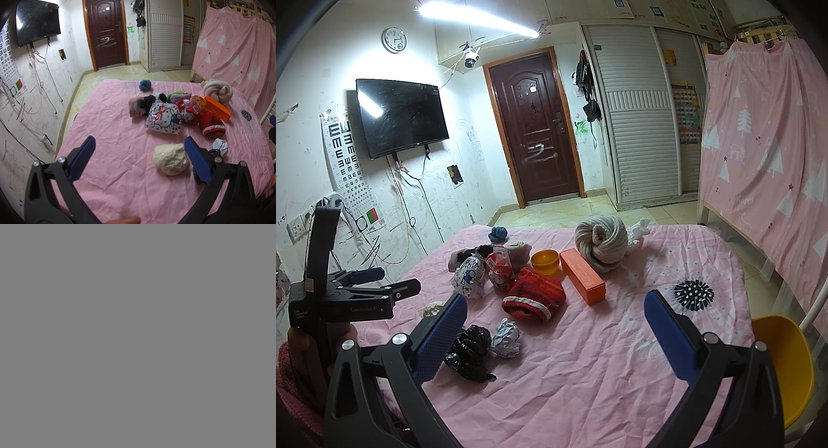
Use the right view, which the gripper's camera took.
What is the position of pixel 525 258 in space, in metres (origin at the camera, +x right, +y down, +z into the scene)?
(-0.040, 0.035, 0.311)

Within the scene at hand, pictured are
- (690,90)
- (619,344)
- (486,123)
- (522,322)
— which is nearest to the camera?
(619,344)

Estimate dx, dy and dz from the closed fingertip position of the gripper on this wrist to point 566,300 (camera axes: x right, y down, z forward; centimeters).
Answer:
(1.4, 4.2, 11.9)

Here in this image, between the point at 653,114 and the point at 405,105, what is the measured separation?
211.9cm

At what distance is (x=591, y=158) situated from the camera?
2484 millimetres

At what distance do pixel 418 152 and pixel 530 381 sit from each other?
1681 millimetres

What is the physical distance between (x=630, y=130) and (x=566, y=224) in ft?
3.75

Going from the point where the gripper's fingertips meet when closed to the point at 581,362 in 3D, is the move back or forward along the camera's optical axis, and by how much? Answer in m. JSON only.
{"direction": "forward", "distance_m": 0.040}

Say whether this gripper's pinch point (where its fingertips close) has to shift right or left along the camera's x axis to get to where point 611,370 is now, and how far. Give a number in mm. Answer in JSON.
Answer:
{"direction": "right", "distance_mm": 50}

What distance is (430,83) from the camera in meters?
1.28

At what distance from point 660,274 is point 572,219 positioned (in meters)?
1.98

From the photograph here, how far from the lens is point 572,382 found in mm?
151

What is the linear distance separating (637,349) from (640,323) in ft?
0.11

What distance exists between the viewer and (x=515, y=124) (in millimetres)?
2353

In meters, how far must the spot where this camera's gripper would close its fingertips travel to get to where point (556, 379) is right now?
0.10

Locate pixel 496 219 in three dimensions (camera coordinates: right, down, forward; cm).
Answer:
(-72.8, -20.6, 266.0)

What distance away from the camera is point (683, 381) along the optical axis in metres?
0.12

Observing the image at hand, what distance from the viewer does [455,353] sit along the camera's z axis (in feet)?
0.55

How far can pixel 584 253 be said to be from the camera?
27.8cm

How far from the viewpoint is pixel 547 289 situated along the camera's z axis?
9.44 inches

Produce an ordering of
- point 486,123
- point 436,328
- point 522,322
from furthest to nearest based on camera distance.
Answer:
point 486,123 → point 522,322 → point 436,328

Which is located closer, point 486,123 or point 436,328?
point 436,328

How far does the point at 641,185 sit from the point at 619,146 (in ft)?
1.54

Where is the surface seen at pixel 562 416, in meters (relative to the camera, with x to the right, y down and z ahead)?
(0.007, 0.145, 0.124)

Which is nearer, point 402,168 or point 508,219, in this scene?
point 402,168

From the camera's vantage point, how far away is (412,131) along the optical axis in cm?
112.5

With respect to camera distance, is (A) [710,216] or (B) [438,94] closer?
(B) [438,94]
